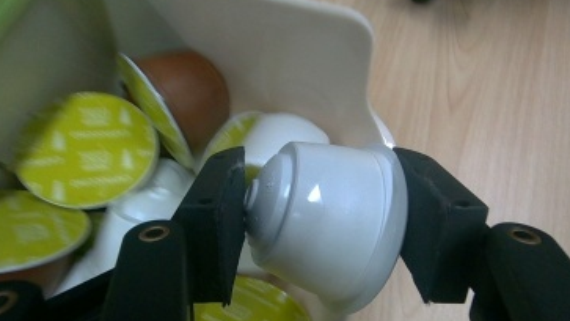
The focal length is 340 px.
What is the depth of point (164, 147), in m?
0.160
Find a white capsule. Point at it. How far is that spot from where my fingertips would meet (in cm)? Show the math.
Where the fingertips would meet: pixel (314, 188), depth ≈ 11.4 cm
White capsule: pixel (330, 219), depth ≈ 8.2 cm
Forward = object depth − fingertip depth = 8.2 − 11.4 = -3.2 cm
Right of the fingertips ≈ 0.1 cm
Down from the fingertips ≈ 0.5 cm
Straight-line distance = √(forward² + right² + down²) = √((-3.2)² + 0.1² + 0.5²) = 3.2 cm
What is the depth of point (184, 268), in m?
0.061
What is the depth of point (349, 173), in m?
0.088
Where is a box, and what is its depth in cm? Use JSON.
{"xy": [299, 47], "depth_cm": 13.0}
